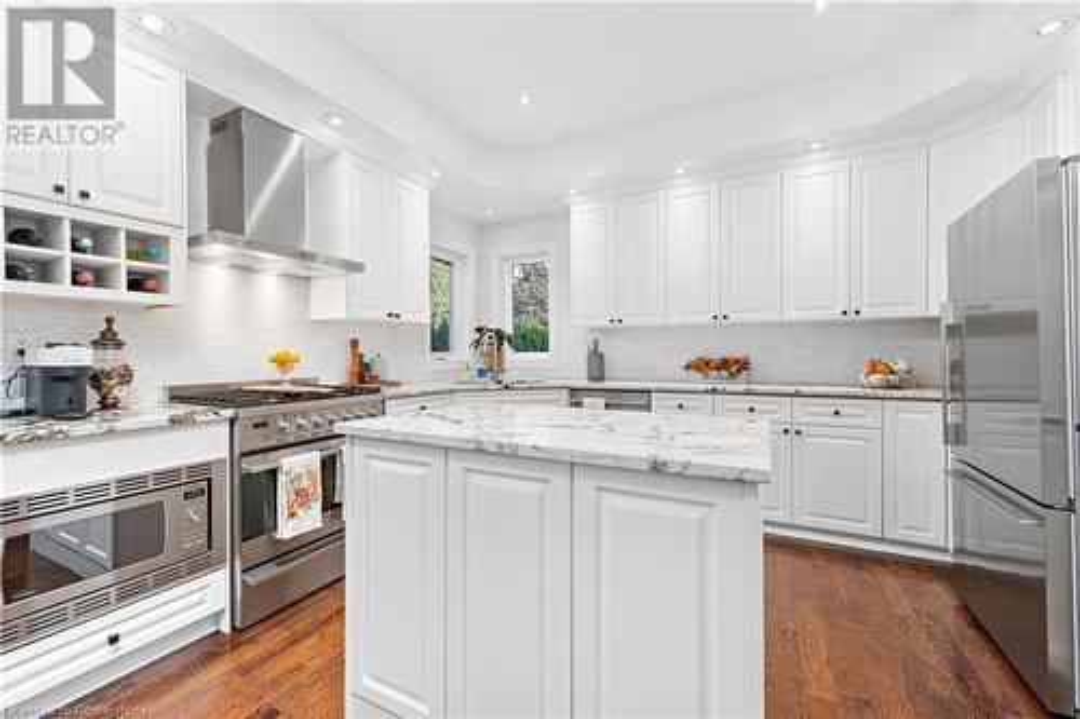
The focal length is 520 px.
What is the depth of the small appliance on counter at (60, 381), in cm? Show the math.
Edge pixels: (60, 345), (60, 418)
Physical size ~ 28.2 cm
Size in the image = 418 - 345 = 73 px
Distance from the camera = focal length * physical size / size in the image = 520 * 28.2 / 73 = 200.9 cm
